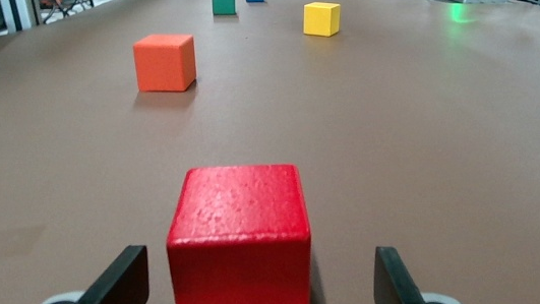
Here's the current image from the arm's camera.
Q: Shift the hand to face the block seen at (239, 234): how much over and up or down? Give it in mm. Answer in JSON. Count right and down as positive.
A: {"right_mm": -6, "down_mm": -22}
Q: So how far away from us is the block seen at (239, 234) in this picture? Give it in mm. Answer in JSON.
A: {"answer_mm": 134}
